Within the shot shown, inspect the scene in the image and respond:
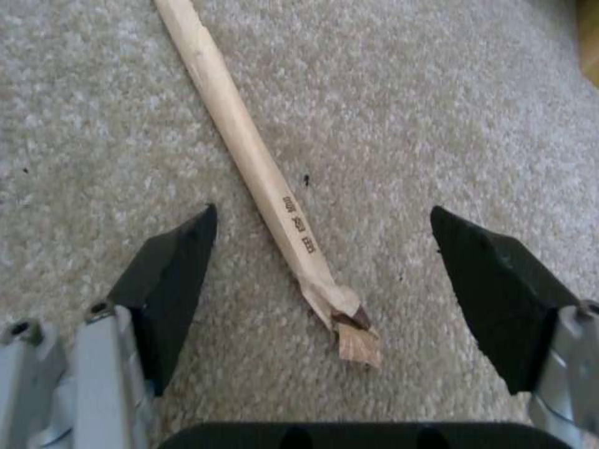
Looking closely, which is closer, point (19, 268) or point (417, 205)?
point (19, 268)

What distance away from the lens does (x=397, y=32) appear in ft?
0.770

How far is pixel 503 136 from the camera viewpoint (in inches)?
9.12

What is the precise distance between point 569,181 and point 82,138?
325mm

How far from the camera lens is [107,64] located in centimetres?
13.7

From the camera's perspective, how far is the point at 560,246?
205 millimetres

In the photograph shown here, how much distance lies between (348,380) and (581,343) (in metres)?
0.076

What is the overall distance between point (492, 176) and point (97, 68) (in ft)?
0.774

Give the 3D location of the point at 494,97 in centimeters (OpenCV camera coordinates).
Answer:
(16.1, -7.9, 25.0)

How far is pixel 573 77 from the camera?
0.325 metres

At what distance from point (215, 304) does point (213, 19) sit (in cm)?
12.2

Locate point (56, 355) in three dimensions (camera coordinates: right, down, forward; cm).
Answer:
(-5.4, 2.2, 6.7)

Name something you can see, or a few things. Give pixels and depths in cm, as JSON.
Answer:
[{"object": "wooden stick", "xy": [250, 149], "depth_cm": 12.8}]

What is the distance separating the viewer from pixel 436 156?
7.64 inches

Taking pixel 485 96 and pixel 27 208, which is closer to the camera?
pixel 27 208

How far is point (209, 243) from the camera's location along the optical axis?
0.379 ft

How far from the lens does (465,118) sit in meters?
0.222

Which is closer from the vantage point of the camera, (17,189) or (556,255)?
(17,189)
